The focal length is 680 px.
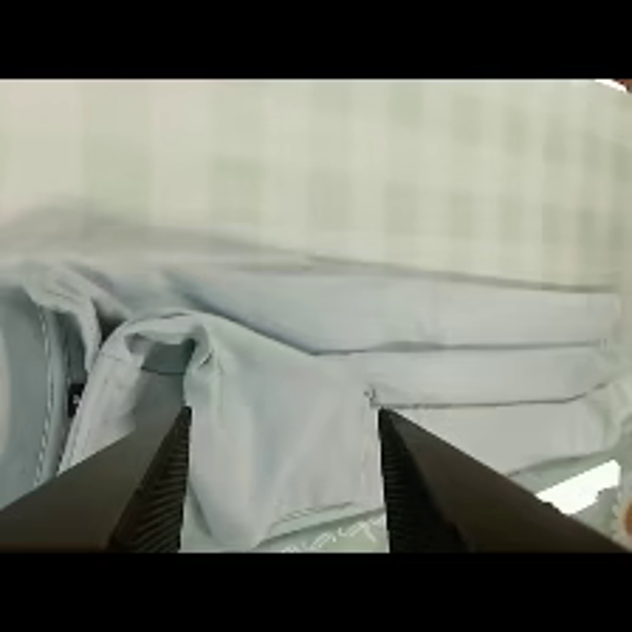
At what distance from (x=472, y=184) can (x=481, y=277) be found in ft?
0.25

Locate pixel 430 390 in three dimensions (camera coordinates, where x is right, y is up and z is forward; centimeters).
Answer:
(10.6, -5.0, 53.1)

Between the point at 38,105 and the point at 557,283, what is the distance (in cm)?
50.5

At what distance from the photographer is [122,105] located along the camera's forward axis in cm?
34.7

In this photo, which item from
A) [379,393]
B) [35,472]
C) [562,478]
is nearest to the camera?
[35,472]

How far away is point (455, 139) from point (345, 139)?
124 mm

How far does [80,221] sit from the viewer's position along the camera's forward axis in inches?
13.26

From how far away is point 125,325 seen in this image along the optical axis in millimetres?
357

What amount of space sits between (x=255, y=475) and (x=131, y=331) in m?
0.13

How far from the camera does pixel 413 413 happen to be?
0.52 m

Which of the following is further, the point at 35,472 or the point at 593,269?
the point at 593,269

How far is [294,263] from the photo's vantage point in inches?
17.01

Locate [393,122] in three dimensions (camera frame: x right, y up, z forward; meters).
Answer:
(0.071, 0.146, 0.484)

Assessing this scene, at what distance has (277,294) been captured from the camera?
1.393 ft

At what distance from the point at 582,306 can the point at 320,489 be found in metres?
0.38

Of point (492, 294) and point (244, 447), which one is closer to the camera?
point (244, 447)

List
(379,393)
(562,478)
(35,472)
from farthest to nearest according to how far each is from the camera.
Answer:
(562,478)
(379,393)
(35,472)

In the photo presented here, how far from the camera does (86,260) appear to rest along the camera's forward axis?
341 mm

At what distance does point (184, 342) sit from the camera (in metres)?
0.38

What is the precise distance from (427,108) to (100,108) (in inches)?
10.41

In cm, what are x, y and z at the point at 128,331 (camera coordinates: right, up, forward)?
(-8.8, -0.2, 35.8)

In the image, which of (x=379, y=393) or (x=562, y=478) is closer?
(x=379, y=393)

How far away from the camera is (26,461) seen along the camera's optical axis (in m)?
0.33
